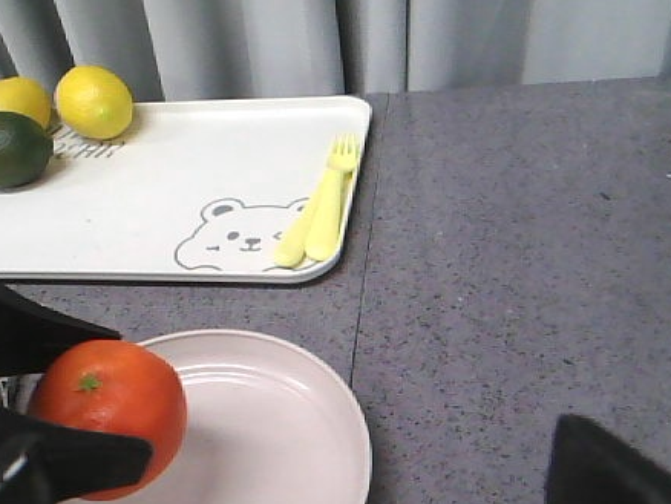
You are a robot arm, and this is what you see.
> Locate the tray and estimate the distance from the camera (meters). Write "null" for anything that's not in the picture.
(161, 186), 0.64 meters
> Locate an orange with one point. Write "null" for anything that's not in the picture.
(108, 415)
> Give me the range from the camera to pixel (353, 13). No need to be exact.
approx. 0.72 meters
